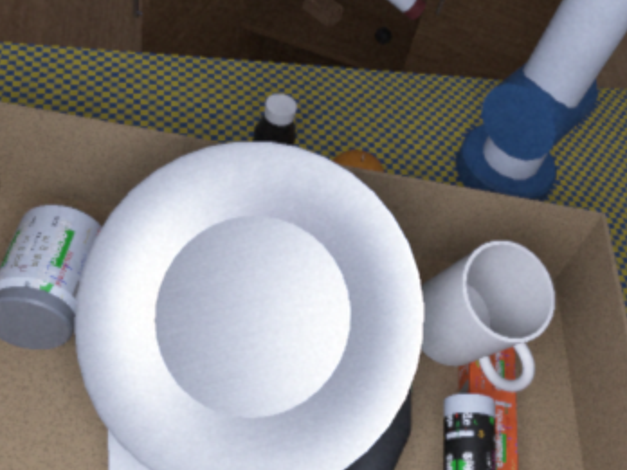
distance to the mug at column 496, row 299 minus distance to the plate at column 247, row 321	13.1 cm.
distance to point column 474, row 36 minus distance to point column 600, row 0	98.9 cm.
spatial distance the plate at column 247, row 321 to the mug at column 496, row 299	25.8 cm.
3D distance between point column 213, row 316 and point column 474, row 36	126.8 cm.
estimated depth of point column 44, row 209	71.1 cm.
